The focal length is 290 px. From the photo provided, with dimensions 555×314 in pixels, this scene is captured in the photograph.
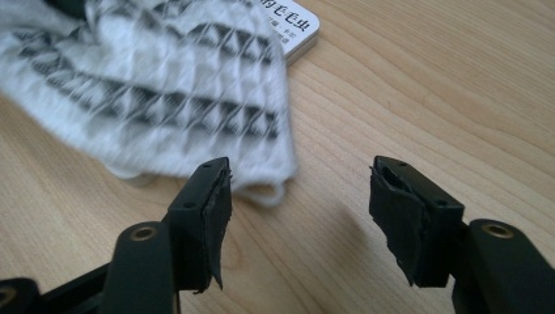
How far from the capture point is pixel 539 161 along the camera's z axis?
0.423 feet

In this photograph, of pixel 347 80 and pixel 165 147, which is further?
pixel 347 80

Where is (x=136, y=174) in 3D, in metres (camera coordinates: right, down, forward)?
(-0.055, 0.007, 0.112)

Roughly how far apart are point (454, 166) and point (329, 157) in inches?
2.23

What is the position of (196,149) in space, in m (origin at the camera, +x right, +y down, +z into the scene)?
(-0.031, -0.003, 0.109)

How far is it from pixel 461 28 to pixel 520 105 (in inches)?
2.25

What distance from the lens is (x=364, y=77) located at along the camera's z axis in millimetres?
149

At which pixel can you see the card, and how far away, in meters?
(293,22), 0.150 meters

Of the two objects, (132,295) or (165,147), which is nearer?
(132,295)

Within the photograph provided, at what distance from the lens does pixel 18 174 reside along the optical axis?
123 mm

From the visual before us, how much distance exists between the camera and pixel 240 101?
12.0cm

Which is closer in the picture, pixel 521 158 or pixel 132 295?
pixel 132 295

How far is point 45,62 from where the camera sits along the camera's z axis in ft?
0.360

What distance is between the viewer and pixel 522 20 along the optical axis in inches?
6.67

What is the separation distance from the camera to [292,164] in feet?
0.406

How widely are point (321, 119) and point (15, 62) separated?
0.411ft

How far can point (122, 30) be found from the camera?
101mm

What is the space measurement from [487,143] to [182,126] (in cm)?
13.7

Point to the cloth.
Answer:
(157, 85)
